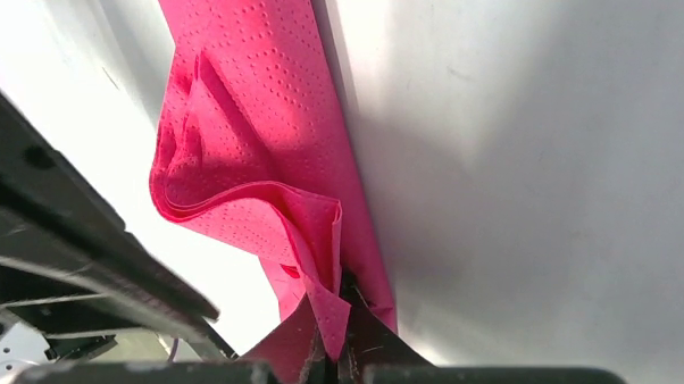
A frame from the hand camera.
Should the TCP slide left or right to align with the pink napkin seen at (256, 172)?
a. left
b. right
a
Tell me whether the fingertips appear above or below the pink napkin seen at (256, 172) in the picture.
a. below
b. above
a
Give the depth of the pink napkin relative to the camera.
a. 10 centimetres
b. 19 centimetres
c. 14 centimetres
c
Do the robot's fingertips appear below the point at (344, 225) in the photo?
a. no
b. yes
b
